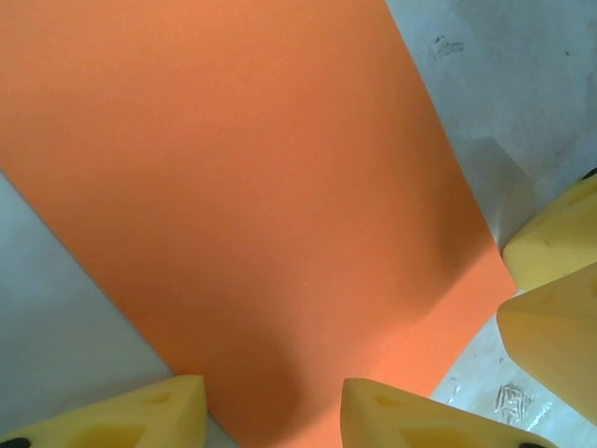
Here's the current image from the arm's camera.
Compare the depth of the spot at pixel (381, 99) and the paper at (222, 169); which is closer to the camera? the paper at (222, 169)
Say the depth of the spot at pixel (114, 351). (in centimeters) 8.3 centimeters
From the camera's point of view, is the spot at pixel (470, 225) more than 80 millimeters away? yes
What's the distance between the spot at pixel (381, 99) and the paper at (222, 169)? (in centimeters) 4.7 centimeters
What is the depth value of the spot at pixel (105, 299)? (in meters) 0.082 meters
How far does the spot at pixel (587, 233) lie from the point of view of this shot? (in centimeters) 11.6 centimeters
